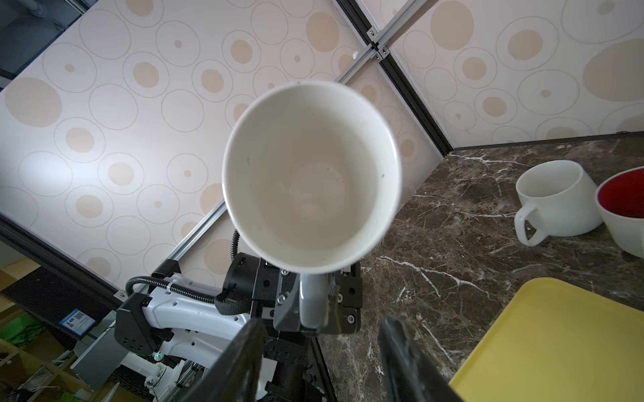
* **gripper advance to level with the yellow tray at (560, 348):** 11 cm
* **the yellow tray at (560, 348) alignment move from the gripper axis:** right by 31 cm, down by 20 cm
